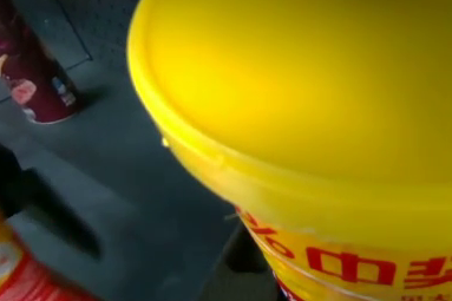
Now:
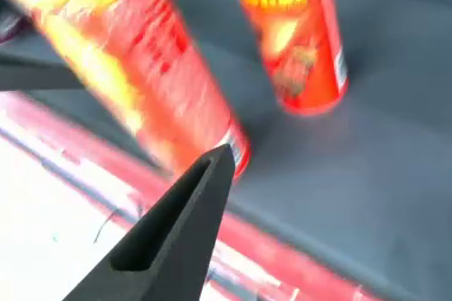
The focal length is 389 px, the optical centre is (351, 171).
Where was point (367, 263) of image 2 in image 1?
out of view
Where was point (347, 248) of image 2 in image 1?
out of view
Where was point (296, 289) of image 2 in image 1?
out of view
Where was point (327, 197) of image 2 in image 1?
out of view
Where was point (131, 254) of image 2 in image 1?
on the gripper
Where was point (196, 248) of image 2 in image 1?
on the gripper
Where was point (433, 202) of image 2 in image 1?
out of view
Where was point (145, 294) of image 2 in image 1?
on the gripper
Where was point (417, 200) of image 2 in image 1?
out of view
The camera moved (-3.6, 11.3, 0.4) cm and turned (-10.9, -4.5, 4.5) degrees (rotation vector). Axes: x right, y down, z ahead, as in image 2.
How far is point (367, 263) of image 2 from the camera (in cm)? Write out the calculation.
Same point in image 1: out of view, so can't triangulate
Estimated depth: about 25.0 cm
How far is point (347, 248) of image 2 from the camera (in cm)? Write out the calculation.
Same point in image 1: out of view, so can't triangulate
Estimated depth: about 25.8 cm
